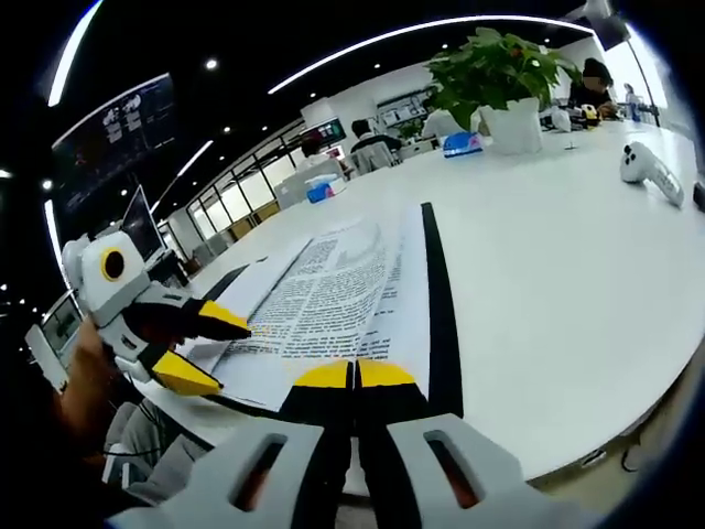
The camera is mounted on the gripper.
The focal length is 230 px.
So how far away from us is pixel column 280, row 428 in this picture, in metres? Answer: 0.053
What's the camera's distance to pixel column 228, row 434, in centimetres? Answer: 10.9
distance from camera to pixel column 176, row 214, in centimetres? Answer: 482.0
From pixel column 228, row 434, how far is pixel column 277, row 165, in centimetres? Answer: 590.0
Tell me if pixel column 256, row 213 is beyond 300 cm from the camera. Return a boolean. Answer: true
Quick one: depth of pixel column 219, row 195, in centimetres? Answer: 509.7
